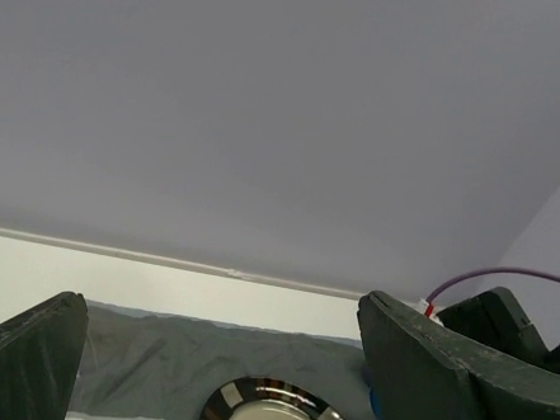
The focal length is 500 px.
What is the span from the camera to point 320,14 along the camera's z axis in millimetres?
691

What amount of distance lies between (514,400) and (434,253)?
97.5 centimetres

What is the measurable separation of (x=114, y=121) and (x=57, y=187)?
0.439ft

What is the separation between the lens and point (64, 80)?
0.637 m

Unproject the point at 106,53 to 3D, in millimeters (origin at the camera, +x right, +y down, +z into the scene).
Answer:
(-224, -200, 636)

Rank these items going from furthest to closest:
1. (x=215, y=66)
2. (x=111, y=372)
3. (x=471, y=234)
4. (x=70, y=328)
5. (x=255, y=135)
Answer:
(x=471, y=234) → (x=255, y=135) → (x=215, y=66) → (x=111, y=372) → (x=70, y=328)

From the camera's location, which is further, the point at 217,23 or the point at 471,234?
the point at 471,234

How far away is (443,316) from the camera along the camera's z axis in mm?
512

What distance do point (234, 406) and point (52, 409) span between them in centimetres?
50.2

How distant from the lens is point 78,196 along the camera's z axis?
72.5cm

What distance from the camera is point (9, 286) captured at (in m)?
0.613

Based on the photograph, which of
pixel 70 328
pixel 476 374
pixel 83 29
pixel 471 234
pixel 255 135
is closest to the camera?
pixel 476 374

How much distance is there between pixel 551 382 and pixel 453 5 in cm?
75.6

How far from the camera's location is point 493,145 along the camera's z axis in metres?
0.896

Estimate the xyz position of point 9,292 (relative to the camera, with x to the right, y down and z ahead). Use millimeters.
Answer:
(-347, 105, 605)

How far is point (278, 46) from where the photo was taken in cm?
69.7

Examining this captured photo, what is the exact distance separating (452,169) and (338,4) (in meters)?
0.368

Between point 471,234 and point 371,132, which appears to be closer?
point 371,132

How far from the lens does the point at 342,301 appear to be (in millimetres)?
944

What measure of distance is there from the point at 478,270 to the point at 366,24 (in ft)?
1.980

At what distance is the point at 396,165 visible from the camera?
861 millimetres

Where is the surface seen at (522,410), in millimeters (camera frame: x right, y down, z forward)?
(32, 27, 66)

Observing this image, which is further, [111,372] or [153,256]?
[153,256]
